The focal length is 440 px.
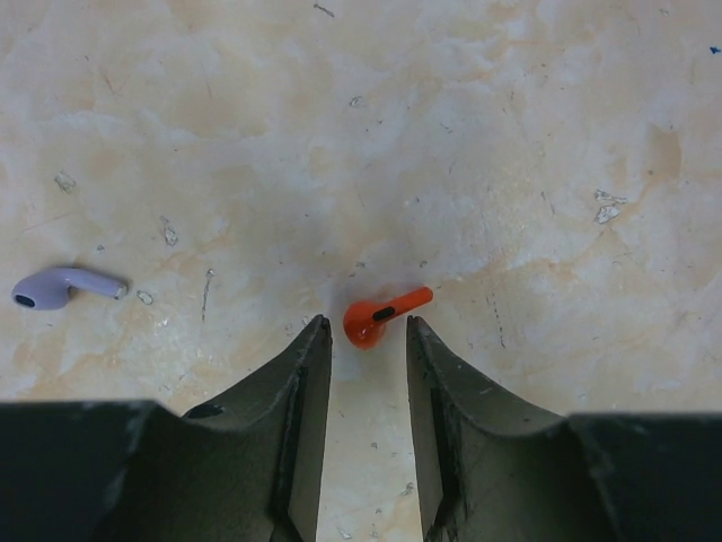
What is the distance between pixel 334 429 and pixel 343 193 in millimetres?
87

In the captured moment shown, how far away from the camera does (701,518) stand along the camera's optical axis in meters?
0.029

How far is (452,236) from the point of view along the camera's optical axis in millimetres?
155

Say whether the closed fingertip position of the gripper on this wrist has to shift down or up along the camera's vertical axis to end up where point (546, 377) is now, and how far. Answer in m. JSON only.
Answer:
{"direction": "down", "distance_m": 0.020}

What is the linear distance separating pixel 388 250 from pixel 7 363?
145 mm

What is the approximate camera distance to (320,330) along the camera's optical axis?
0.429 feet

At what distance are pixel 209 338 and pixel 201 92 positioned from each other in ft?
0.279

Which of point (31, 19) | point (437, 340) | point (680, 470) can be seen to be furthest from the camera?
point (31, 19)

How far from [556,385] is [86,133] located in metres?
0.189

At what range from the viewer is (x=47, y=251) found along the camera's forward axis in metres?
0.153

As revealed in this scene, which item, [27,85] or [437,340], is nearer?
[437,340]

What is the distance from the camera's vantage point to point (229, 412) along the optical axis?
7.3 cm

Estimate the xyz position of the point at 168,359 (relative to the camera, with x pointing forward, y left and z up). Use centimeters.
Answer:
(16.0, 7.2, -3.2)

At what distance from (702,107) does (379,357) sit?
14.2 cm

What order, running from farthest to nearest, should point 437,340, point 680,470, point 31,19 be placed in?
1. point 31,19
2. point 437,340
3. point 680,470

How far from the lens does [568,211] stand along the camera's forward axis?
155mm

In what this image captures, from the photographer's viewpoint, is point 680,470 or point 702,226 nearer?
point 680,470

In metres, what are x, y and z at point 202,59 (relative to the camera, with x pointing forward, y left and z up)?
(0.145, 0.054, 0.070)

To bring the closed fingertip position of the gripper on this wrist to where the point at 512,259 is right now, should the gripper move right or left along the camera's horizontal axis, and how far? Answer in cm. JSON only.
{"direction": "right", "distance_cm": 5.1}

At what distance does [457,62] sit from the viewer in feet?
0.480

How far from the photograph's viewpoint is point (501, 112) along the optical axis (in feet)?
0.489

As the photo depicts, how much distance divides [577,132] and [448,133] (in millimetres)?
45

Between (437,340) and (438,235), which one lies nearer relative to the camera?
(437,340)

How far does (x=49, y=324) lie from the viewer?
157 millimetres

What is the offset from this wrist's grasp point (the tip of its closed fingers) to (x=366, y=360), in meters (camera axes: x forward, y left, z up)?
(0.012, 0.001, -0.013)

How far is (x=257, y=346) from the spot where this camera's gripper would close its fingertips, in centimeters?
4.3

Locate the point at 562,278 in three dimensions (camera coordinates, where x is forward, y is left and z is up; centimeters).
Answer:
(15.8, -7.0, -0.2)
